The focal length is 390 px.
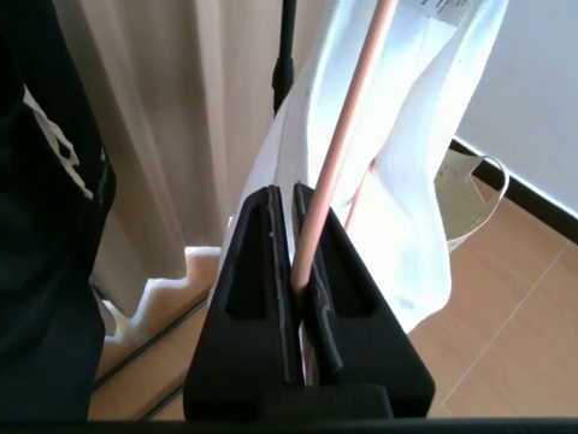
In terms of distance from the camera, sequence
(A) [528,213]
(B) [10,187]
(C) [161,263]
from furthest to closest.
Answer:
1. (A) [528,213]
2. (C) [161,263]
3. (B) [10,187]

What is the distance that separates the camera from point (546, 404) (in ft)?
3.76

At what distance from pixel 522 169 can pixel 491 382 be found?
2.491 ft

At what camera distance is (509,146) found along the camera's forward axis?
1460 mm

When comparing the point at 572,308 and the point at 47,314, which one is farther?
the point at 572,308

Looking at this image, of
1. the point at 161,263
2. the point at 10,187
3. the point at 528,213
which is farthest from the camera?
the point at 528,213

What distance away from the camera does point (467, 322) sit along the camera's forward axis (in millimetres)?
1283

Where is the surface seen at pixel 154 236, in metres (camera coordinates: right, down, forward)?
(-0.358, 0.053, 1.007)

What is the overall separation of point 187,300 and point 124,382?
29.4 centimetres

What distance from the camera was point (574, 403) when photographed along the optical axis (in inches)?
45.30

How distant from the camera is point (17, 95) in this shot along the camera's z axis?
0.31 m

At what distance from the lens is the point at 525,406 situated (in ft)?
3.73

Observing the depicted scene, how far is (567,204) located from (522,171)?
17.7 cm

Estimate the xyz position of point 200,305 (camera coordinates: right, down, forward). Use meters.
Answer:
(-0.283, 0.281, 1.212)

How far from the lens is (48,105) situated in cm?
36.8

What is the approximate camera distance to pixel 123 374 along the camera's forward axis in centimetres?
108.1

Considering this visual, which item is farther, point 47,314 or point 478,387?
point 478,387

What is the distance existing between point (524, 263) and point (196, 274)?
1.13 metres

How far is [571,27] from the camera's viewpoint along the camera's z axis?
1.15 metres

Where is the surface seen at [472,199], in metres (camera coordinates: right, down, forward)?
(0.546, -0.052, 1.215)

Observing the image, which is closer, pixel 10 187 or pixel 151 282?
pixel 10 187

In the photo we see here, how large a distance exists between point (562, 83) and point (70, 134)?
1372 mm

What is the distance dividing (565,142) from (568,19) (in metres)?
0.37
